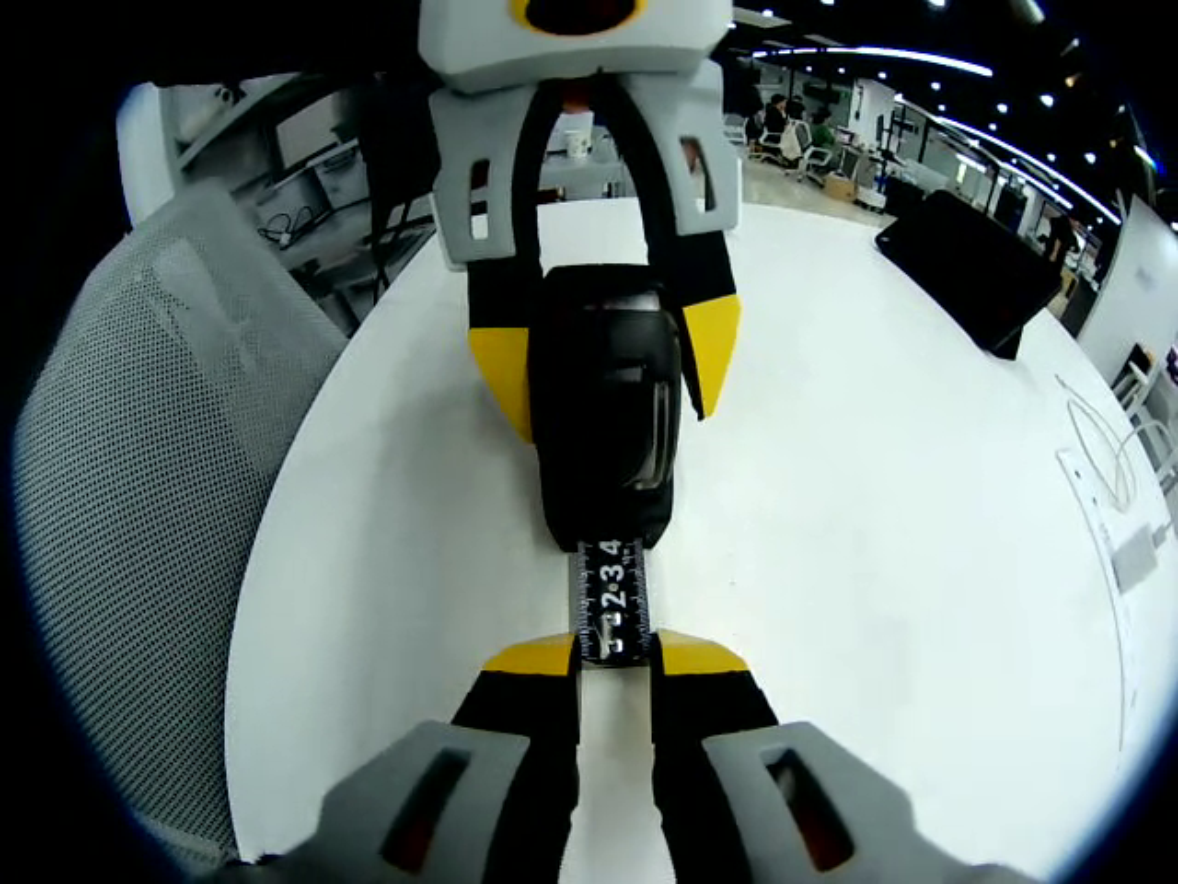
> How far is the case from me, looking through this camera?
10.4 centimeters
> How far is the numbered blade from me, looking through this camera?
12.4 centimeters
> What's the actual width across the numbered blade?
2.2 centimeters
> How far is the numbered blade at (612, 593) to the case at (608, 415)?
6.0 centimeters
